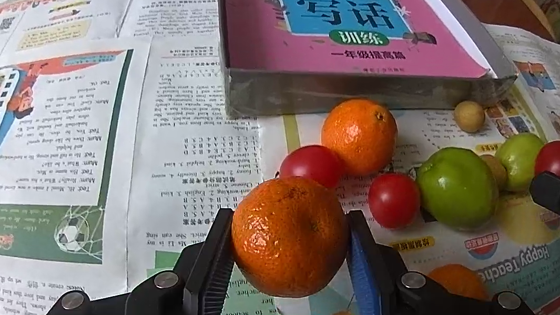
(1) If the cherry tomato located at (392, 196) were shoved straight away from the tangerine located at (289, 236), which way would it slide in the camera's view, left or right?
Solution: Right.
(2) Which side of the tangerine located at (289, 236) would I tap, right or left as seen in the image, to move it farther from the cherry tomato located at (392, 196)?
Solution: Right.
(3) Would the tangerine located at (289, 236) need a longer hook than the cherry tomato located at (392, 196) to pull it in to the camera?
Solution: No.
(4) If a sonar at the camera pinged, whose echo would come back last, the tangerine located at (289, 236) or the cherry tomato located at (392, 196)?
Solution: The cherry tomato.
